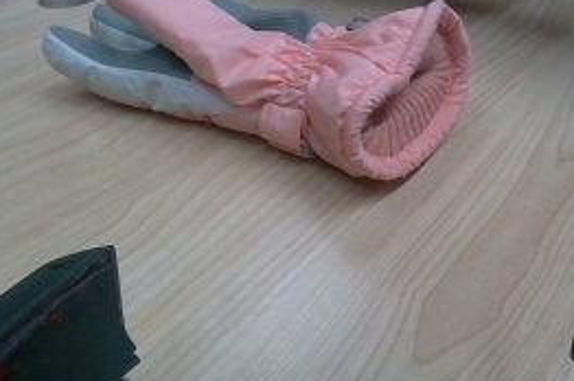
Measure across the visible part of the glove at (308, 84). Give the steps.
True size ≈ 20.6 cm
Endpoints: (65, 72), (465, 93)
Size in pixels = √((465 - 65)² + (93 - 72)²) = 401 px
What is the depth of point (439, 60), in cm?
21.1
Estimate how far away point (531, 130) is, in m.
0.230
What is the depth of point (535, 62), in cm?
27.9
